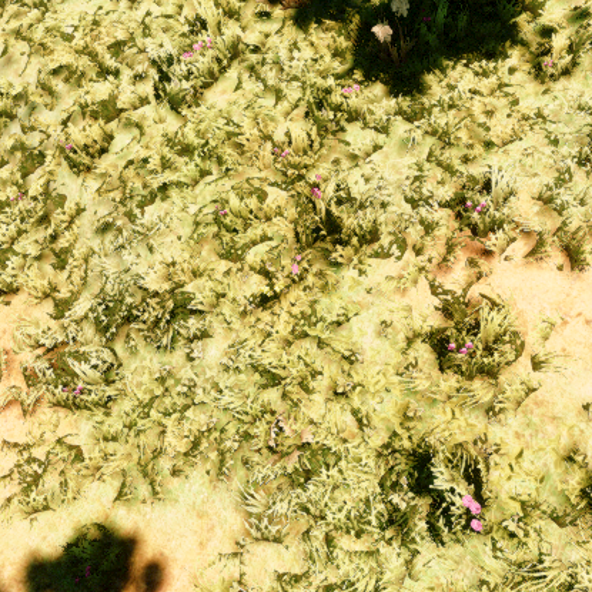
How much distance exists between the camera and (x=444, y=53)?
444cm

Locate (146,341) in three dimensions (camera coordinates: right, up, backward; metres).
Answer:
(-1.21, -0.39, -3.81)

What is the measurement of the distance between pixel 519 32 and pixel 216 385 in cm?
412

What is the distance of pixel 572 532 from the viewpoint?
2629mm

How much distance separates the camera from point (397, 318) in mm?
3436

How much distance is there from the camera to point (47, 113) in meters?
4.95

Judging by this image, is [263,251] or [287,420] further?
[263,251]

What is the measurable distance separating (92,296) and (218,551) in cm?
239

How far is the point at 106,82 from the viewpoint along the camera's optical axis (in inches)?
189

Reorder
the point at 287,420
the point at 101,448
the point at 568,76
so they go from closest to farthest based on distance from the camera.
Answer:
the point at 287,420 < the point at 101,448 < the point at 568,76

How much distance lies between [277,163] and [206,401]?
7.00 ft

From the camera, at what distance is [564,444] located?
2.81 meters

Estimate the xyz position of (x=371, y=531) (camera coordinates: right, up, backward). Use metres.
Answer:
(0.51, -1.60, -2.93)

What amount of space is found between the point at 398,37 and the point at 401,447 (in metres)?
3.99

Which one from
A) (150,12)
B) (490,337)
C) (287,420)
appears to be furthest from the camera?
(150,12)

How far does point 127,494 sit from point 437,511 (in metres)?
2.34

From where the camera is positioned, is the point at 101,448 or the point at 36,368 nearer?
the point at 101,448

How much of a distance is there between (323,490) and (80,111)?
4248 mm

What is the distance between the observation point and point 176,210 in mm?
4109

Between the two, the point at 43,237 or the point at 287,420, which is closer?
the point at 287,420

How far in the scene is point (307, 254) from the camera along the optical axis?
380 centimetres

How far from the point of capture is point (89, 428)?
381 cm

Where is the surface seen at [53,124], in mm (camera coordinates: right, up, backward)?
(-2361, 1648, -4865)
